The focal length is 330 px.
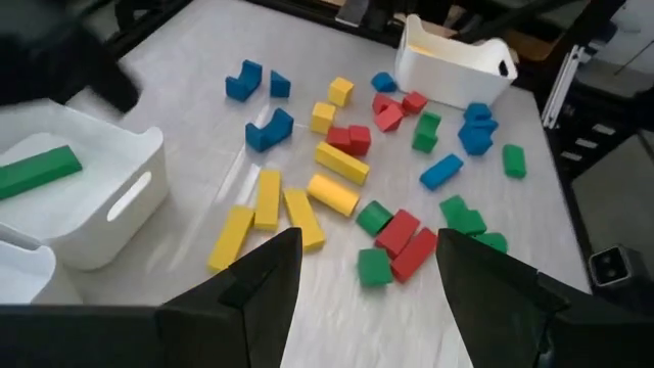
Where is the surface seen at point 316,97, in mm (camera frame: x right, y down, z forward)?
(-22, -146, 538)

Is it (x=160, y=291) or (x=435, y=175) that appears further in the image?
(x=435, y=175)

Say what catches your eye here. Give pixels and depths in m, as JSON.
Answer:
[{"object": "green bar", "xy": [38, 170], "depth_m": 0.343}]

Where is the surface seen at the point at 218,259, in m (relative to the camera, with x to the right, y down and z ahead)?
(-0.111, 0.071, 0.328)

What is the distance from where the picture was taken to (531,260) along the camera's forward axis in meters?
0.424

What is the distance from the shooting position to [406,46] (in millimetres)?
548

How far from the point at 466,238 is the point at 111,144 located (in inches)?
15.86

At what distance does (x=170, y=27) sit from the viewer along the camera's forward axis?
0.578 metres

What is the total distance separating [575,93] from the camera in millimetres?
693

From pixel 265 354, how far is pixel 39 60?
0.179 meters

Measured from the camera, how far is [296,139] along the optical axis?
47.3cm

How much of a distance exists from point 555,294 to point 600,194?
2231 millimetres

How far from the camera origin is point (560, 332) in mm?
54

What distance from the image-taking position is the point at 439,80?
56.4cm

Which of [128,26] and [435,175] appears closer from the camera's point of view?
[435,175]

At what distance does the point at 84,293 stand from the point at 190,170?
0.549 ft

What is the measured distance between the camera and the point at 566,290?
6.4cm

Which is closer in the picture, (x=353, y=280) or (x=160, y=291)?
(x=160, y=291)
